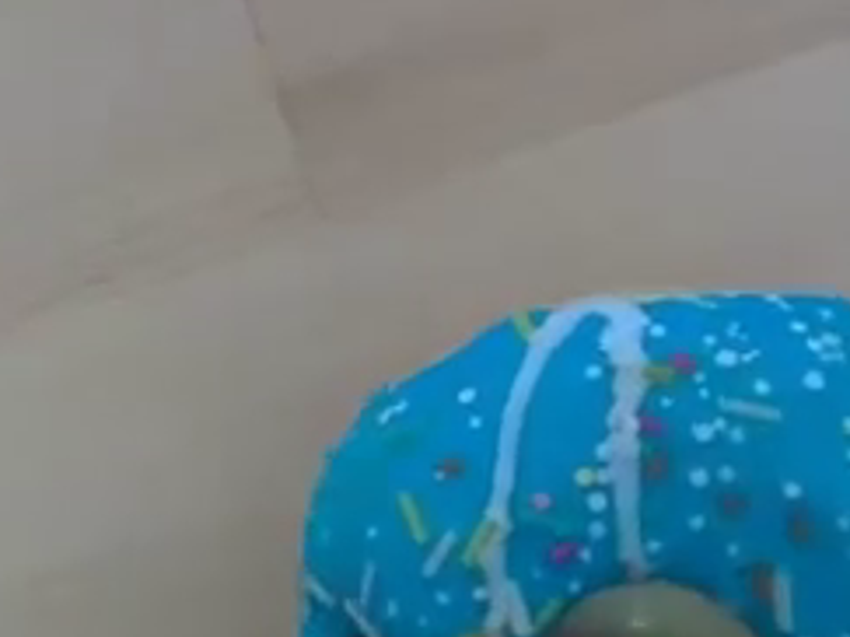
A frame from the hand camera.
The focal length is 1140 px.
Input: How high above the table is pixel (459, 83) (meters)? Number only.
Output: 0.000
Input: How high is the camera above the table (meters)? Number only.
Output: 0.131
